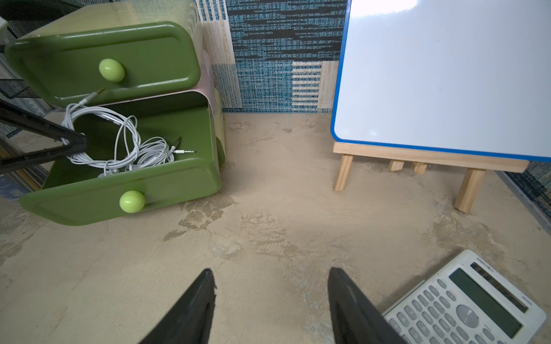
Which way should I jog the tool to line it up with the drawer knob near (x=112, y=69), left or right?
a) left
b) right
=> a
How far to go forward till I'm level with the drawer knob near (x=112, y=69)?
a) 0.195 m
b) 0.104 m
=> a
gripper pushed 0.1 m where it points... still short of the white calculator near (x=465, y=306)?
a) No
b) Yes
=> a
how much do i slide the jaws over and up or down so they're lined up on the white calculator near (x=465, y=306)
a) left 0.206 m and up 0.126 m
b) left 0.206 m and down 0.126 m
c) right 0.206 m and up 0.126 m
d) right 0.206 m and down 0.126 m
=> d
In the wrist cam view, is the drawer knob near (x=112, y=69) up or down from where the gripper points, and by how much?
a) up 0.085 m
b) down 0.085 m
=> a
